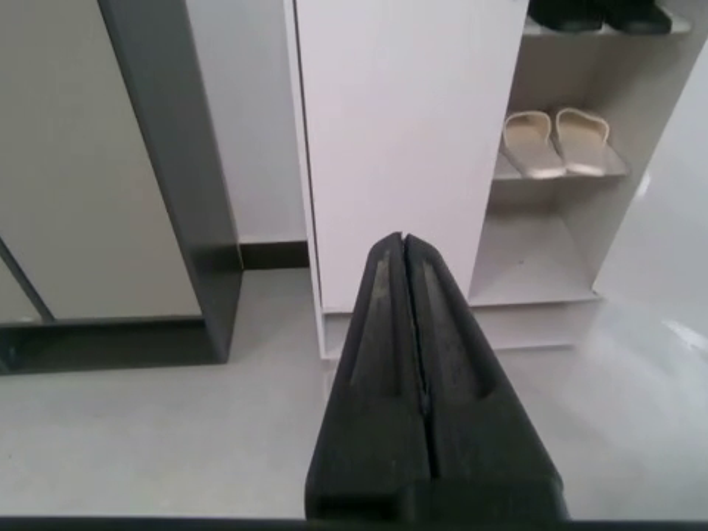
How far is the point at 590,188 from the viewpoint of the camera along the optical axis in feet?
3.29

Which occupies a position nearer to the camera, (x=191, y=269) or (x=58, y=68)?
(x=58, y=68)

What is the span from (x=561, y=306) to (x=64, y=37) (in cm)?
100.3

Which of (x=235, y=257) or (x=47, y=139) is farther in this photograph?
(x=235, y=257)

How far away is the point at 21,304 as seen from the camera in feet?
2.95

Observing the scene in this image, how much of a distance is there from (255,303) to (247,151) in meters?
0.35

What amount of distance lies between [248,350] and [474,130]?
2.228ft

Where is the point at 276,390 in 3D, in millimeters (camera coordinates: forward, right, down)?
(1010, -165, 262)

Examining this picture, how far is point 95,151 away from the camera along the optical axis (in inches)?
27.03

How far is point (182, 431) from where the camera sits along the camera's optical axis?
950 millimetres

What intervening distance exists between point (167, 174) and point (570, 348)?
90.1 centimetres

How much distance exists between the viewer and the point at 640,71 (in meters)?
0.82

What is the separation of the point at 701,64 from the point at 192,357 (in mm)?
1031

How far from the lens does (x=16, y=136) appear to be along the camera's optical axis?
67.1 cm

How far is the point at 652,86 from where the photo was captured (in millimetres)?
792

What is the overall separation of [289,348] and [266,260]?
11.28 inches

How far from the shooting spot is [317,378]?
40.42 inches

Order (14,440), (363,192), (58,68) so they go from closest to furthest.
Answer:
1. (58,68)
2. (363,192)
3. (14,440)

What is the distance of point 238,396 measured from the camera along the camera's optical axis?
100.3 centimetres

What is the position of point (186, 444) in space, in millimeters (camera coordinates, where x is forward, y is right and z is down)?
(929, -325, 347)

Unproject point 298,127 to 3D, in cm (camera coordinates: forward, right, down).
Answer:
(66.1, -7.7, -18.7)

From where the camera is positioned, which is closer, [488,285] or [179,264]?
[179,264]

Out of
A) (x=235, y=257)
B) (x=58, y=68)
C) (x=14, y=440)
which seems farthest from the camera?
(x=235, y=257)
